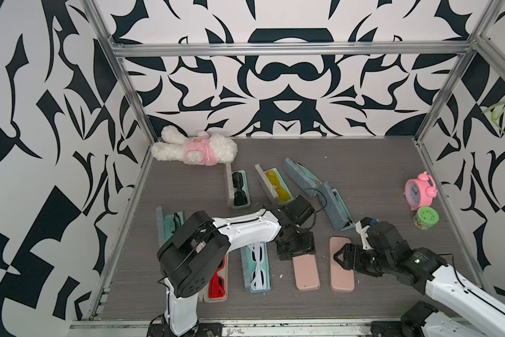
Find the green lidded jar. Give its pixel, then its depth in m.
(426, 217), 0.938 m
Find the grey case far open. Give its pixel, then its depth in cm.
(311, 185), 98.1 cm
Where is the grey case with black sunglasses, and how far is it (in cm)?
(242, 197), 105.5 cm
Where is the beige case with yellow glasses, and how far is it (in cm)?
(276, 188), 104.7 cm
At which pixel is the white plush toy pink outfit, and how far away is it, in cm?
(209, 150), 106.9 cm
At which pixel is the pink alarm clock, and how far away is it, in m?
(419, 192), 0.945 m
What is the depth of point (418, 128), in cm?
124.4
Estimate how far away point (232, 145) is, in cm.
108.9
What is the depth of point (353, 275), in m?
0.84
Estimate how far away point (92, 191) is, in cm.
87.5
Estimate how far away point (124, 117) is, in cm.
105.3
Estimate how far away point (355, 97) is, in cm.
112.2
